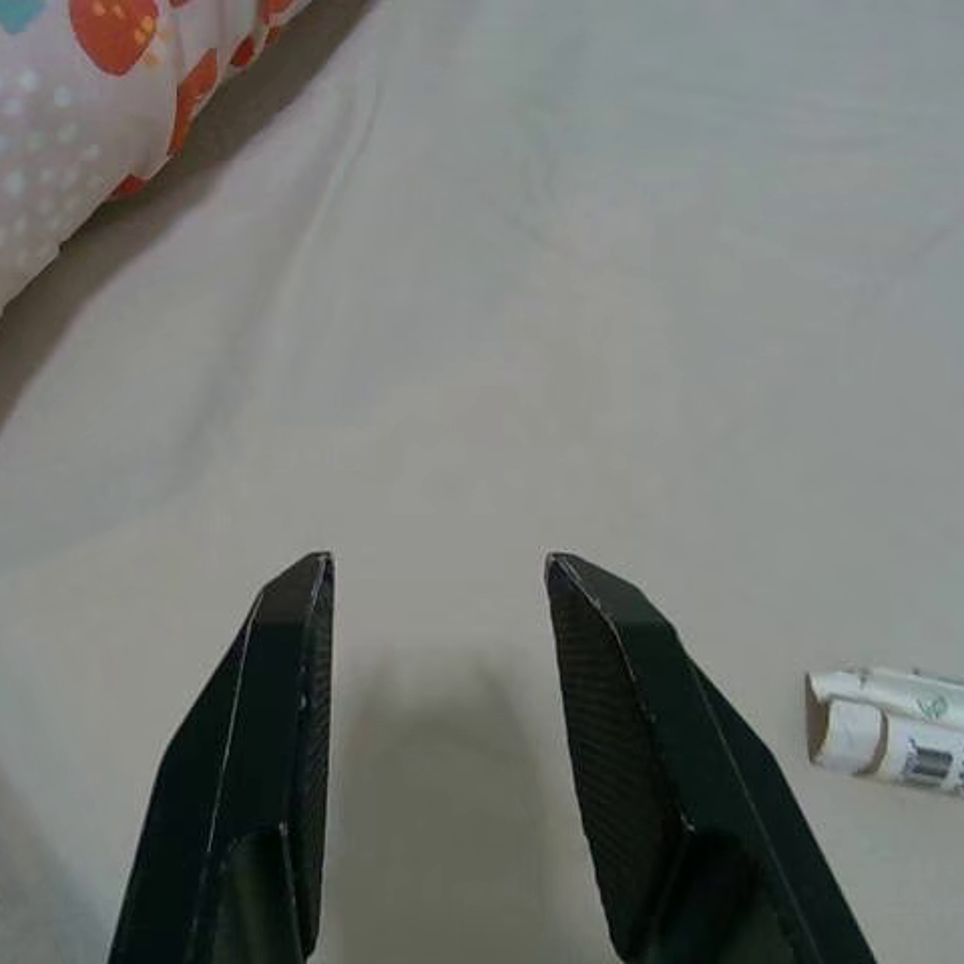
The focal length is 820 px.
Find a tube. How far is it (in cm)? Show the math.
Pixel: (918, 734)
Endpoints: (903, 786), (925, 675)
Apparent size = √((925 - 903)² + (786 - 675)²) = 113 px
Real size ≈ 3.1 cm
Distance from the camera = focal length · real size / apparent size = 820 · 3.1 / 113 = 22.5 cm
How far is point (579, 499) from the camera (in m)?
0.282
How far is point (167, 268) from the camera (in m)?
0.353
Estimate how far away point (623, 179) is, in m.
0.379
